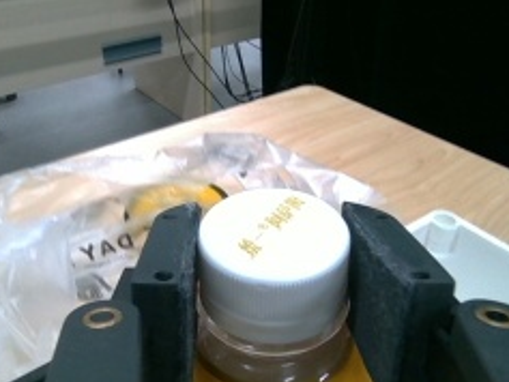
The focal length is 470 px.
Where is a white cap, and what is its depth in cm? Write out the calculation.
Pixel: (269, 316)
Edge pixels: (200, 266), (346, 266)
Size in the image = 346 - 200 = 146 px
True size ~ 2.6 cm
Distance = focal length * true size / size in the image = 470 * 2.6 / 146 = 8.4 cm
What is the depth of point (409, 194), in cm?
48.4
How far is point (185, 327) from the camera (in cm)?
7.4
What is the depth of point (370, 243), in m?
0.083
